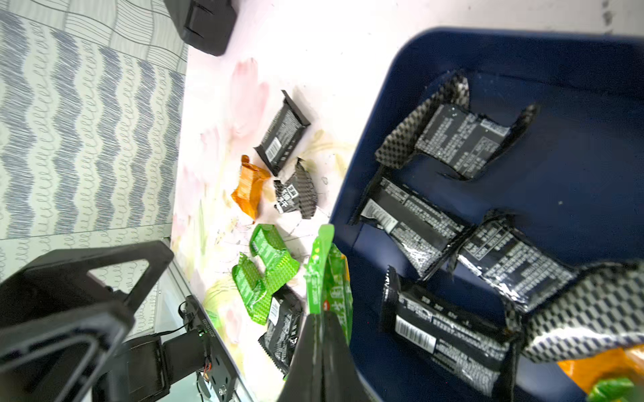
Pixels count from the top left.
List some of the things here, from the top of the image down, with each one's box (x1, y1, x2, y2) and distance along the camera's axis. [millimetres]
dark blue tray: [331, 29, 644, 402], 119 mm
black candy wrapper: [375, 74, 470, 169], 153 mm
black candy wrapper: [255, 90, 310, 177], 251 mm
black candy wrapper: [415, 104, 538, 180], 134 mm
orange candy wrapper: [231, 155, 270, 222], 300 mm
black candy wrapper: [274, 158, 318, 219], 214 mm
black candy wrapper: [355, 172, 473, 279], 152 mm
black candy wrapper: [448, 210, 578, 314], 126 mm
black candy wrapper: [258, 285, 303, 376], 257 mm

